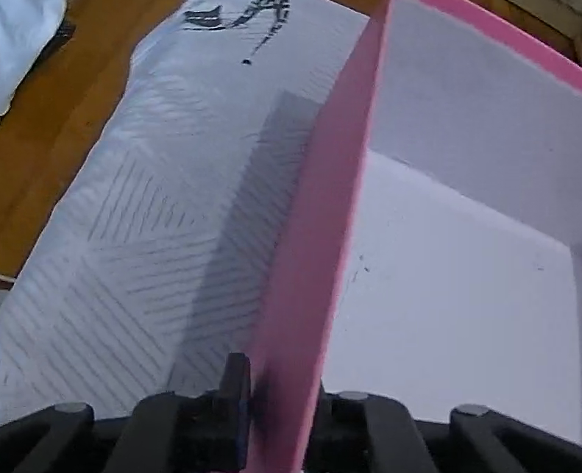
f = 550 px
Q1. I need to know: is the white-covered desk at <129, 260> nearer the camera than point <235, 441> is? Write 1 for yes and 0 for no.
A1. 0

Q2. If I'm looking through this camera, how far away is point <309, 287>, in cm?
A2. 15.3 centimeters

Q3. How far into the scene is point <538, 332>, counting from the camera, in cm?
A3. 28.1 centimeters

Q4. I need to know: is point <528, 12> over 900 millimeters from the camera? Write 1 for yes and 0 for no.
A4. 1

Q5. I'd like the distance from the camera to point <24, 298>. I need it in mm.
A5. 202 millimeters

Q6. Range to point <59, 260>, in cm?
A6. 21.5 centimeters

